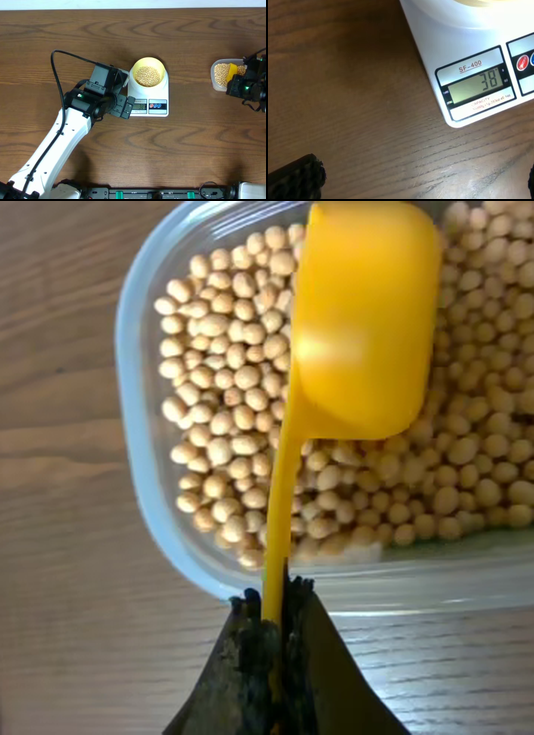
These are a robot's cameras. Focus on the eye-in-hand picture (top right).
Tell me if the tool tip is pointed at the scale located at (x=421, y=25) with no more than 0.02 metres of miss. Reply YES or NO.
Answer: NO
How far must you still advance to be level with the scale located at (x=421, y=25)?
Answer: 14.0 centimetres from the fingertips.
